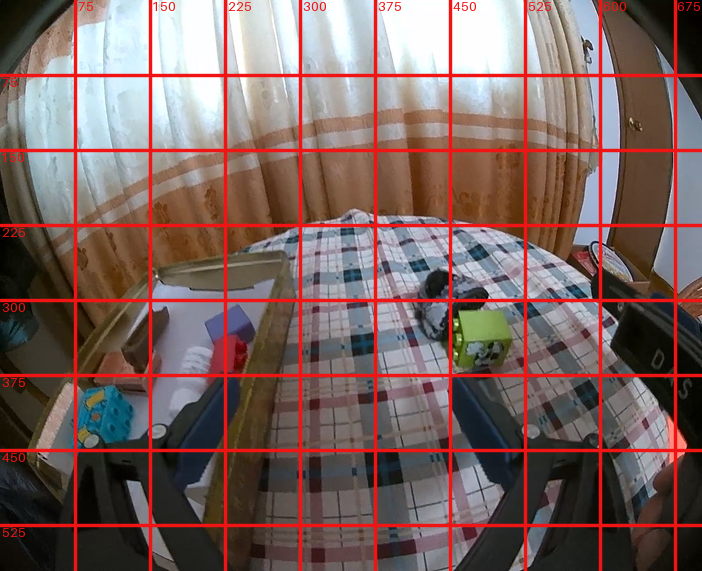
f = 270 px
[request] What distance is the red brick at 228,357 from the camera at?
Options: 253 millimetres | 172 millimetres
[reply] 172 millimetres
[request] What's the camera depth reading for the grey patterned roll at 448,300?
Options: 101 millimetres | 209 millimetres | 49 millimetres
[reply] 209 millimetres
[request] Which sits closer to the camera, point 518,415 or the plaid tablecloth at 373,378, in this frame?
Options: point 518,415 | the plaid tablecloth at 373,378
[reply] point 518,415
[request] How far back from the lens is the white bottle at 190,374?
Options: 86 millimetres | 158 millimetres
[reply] 158 millimetres
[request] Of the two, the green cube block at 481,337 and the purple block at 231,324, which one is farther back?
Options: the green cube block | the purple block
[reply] the purple block
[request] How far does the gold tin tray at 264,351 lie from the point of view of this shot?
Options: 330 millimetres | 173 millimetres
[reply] 173 millimetres
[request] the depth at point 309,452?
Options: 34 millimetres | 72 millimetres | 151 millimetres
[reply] 151 millimetres
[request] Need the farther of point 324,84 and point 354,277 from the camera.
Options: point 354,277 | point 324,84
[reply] point 324,84
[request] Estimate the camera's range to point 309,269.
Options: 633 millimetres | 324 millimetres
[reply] 324 millimetres
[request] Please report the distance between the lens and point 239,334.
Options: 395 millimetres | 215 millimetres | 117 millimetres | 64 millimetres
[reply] 215 millimetres
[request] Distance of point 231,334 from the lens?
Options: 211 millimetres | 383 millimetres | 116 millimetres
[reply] 211 millimetres
